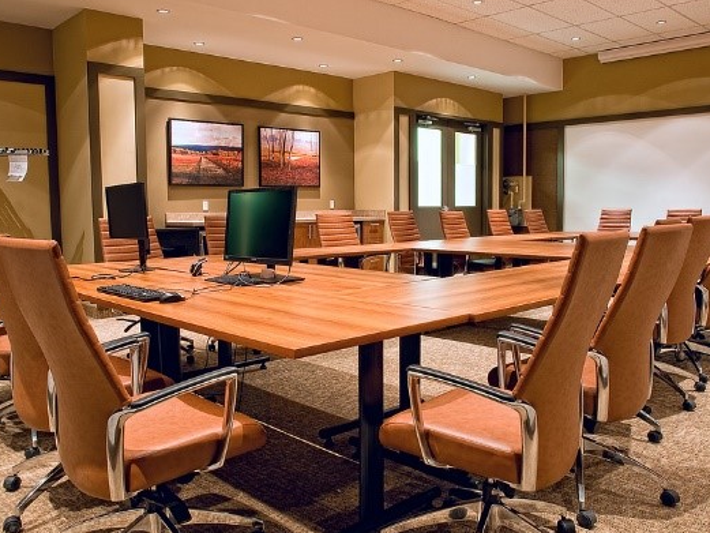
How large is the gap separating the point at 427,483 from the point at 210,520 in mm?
883

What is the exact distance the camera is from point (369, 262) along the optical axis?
29.7 ft

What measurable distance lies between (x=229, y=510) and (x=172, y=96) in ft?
21.1

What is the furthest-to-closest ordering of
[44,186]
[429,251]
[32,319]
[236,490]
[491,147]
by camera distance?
[491,147] > [44,186] > [429,251] > [236,490] > [32,319]

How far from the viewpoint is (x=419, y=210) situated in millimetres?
10470

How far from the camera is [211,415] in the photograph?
212cm

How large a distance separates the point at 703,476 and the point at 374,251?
11.3 ft

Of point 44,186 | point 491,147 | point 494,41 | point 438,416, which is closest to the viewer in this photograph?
point 438,416

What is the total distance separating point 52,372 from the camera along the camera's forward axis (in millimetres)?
1806

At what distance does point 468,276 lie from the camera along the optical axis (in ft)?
11.3

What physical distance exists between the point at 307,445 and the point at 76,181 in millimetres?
4742

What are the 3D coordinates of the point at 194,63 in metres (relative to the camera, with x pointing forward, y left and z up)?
(8.13, 2.01, 2.54)

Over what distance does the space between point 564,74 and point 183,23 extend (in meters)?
6.67

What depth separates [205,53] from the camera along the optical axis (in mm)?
8228

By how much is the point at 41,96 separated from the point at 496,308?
623cm

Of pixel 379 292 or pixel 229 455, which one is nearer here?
pixel 229 455

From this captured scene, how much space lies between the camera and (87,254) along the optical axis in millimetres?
6685

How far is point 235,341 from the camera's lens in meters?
1.98

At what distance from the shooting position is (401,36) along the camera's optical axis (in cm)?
802

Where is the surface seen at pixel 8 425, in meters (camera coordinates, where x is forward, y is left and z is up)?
(3.44, 1.82, -0.84)

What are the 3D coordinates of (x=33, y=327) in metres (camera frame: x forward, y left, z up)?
(1.75, 0.86, -0.16)

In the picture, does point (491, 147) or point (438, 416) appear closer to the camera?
point (438, 416)

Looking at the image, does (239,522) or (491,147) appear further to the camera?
(491,147)
